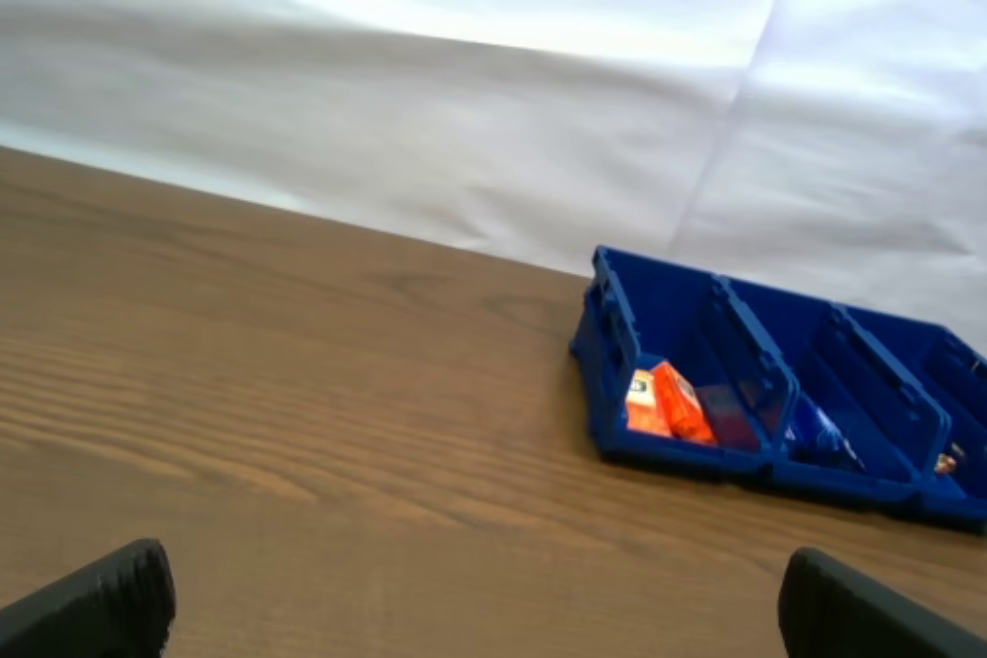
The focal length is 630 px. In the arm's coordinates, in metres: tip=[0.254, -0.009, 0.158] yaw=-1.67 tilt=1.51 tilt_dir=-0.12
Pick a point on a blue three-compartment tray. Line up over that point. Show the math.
Blue three-compartment tray: pixel (769, 347)
Where the gripper would land: below the picture
Gap right in the picture ≈ 0.197 m
Gap up in the picture ≈ 0.285 m
Picture right, in the arm's axes = (cos(yaw), sin(yaw)) = (cos(-1.67), sin(-1.67)) = (-0.099, -0.995)
Picture up, in the arm's axes = (-sin(yaw), cos(yaw)) = (0.995, -0.099)
Move = gap right · picture right + gap up · picture up = 0.197 · (-0.099, -0.995) + 0.285 · (0.995, -0.099) = (0.264, -0.224) m
Target = tip + move = (0.254, -0.009) + (0.264, -0.224) = (0.518, -0.233) m
Length of the move = √(0.264² + (-0.224)²) = 0.346 m
Lined up to begin with (within 0.02 m)? 0.346 ≥ 0.02, so no
